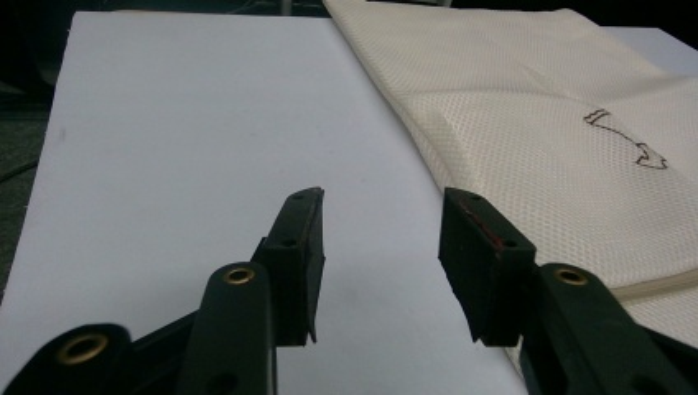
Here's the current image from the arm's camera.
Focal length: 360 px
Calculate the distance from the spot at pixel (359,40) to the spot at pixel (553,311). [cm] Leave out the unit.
32
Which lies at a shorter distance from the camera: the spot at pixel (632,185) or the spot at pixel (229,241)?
spot at pixel (229,241)
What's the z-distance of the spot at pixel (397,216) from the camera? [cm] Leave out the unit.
22
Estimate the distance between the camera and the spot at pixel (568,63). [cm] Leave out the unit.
40
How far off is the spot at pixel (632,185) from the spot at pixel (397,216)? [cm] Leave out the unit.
18
